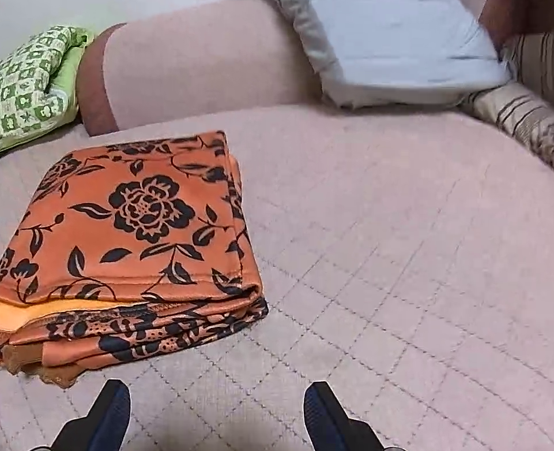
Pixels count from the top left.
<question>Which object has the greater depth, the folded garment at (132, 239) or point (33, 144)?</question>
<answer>Point (33, 144).</answer>
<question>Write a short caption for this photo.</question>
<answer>A folded orange cloth with black flowers lies in front of a robot gripper.</answer>
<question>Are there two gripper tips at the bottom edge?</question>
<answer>Yes, two dark gripper tips show at the bottom edge.</answer>
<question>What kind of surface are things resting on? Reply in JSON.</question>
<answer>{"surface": "pale quilted fabric"}</answer>
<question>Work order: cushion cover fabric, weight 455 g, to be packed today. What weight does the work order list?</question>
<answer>The work order lists a weight of 455 g.</answer>
